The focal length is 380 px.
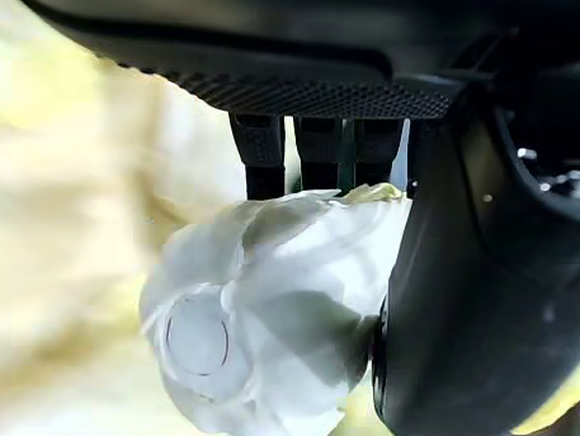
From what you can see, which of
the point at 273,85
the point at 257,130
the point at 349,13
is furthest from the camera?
the point at 257,130

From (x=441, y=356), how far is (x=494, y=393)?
0.01m

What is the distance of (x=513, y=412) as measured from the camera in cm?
6.5

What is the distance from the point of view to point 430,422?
0.07 meters

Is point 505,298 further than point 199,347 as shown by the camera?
No

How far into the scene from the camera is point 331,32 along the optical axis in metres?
0.05

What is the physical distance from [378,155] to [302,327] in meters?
0.09

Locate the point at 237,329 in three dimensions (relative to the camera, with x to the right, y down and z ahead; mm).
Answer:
(-10, 22, 79)

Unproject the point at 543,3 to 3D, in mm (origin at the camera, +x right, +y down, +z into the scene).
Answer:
(28, -24, 39)

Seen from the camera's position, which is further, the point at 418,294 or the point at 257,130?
the point at 257,130

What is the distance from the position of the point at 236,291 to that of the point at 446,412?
4.8 cm

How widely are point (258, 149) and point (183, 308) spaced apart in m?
0.07

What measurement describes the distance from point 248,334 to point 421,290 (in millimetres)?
36

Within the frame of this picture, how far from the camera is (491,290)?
49 millimetres

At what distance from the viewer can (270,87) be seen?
0.216ft

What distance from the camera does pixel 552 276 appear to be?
4.4 centimetres

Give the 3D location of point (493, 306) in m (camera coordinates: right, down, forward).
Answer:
(0.028, 0.013, 0.050)

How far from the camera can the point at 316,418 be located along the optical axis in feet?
0.27

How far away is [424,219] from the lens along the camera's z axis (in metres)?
0.06

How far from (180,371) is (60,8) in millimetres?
67

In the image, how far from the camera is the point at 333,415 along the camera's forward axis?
84 millimetres

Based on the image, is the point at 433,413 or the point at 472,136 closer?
the point at 472,136

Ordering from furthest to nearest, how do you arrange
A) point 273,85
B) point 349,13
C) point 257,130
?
point 257,130 → point 273,85 → point 349,13
